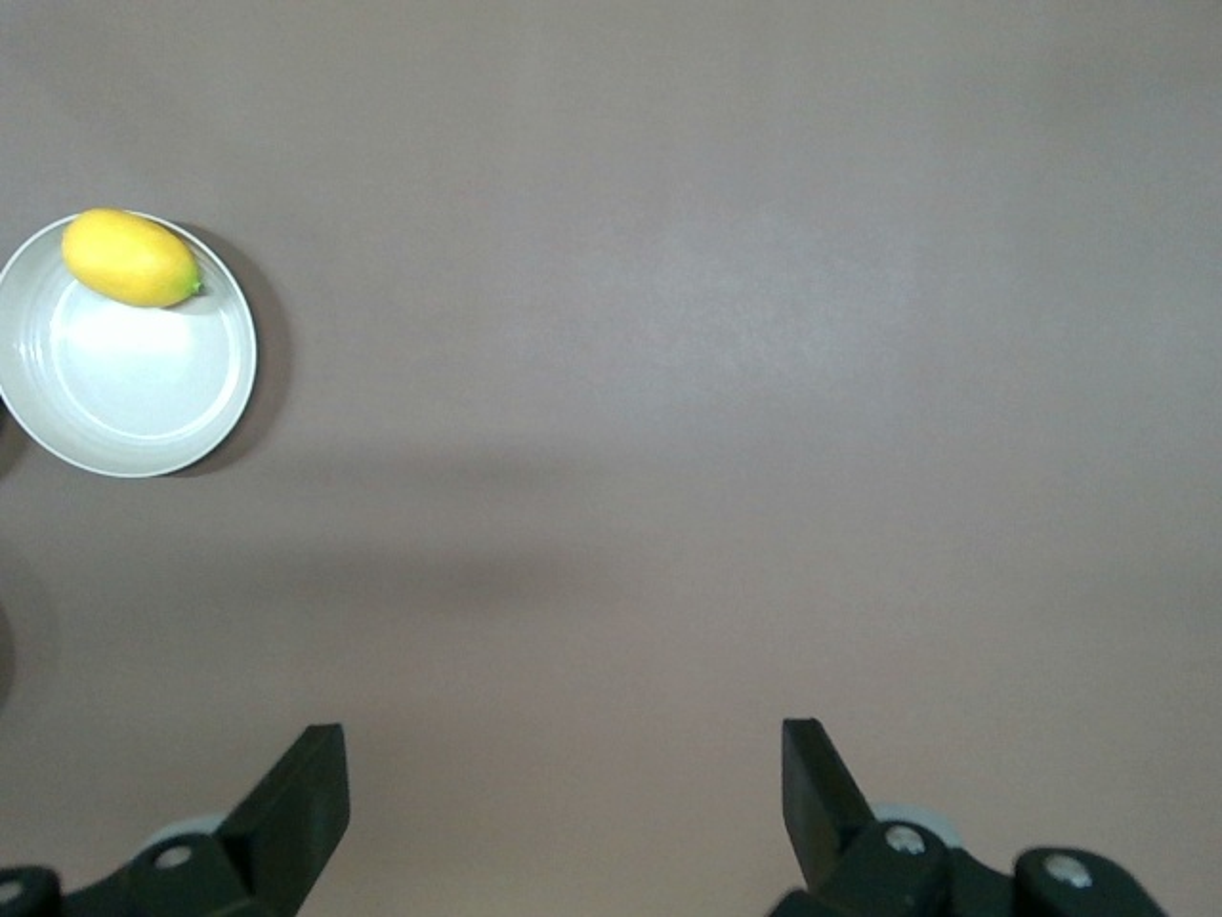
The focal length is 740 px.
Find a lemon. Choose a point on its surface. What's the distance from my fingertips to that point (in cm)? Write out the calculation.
Where the fingertips would meet: at (567, 730), depth ~ 16.4 cm
Lemon: at (125, 256), depth ~ 49.8 cm
Ahead = object depth - fingertip depth = 49.8 - 16.4 = 33.4 cm
Right of the fingertips ~ -32.3 cm
Down from the fingertips ~ -19.9 cm
Distance = sqrt(ahead**2 + right**2 + down**2) = sqrt(33.4**2 + (-32.3)**2 + (-19.9)**2) = 50.5 cm
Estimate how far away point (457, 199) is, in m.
0.56
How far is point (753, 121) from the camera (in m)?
0.55
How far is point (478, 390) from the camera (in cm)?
57.7
